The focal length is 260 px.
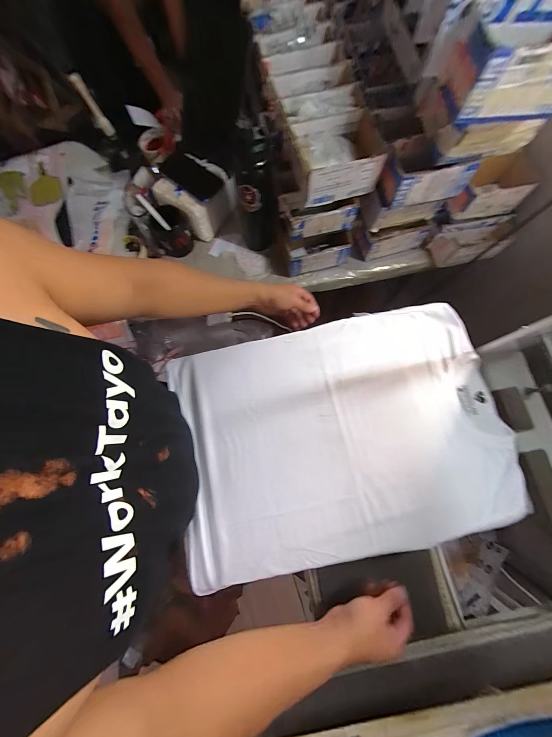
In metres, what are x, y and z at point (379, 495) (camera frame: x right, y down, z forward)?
(0.177, 0.216, 0.436)

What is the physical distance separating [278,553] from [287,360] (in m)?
0.324

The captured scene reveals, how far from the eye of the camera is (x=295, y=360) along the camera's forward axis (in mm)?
490

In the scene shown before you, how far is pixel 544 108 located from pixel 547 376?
47.5cm

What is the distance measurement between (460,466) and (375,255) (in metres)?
0.523

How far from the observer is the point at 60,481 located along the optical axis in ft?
0.572

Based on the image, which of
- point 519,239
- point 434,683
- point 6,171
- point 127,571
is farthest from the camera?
point 519,239

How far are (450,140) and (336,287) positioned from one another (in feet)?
1.139

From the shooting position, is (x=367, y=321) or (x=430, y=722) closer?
(x=430, y=722)

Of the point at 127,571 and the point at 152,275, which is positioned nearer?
the point at 127,571

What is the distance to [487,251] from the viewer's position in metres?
0.638

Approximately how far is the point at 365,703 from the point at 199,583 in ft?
0.935

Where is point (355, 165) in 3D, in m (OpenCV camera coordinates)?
(0.148, -0.379, 0.479)

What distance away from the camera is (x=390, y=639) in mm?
353

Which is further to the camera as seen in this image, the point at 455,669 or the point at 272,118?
the point at 272,118

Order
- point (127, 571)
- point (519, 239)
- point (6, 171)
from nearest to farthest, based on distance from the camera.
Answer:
point (127, 571) → point (6, 171) → point (519, 239)

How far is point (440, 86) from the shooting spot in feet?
1.356

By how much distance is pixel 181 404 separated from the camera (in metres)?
0.470

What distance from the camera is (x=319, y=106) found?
0.524 m

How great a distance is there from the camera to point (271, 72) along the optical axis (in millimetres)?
536

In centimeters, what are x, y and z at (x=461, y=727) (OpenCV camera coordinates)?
(20.8, 40.2, 28.7)

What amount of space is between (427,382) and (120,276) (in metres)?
0.524

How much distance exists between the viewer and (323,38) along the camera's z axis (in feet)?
1.909
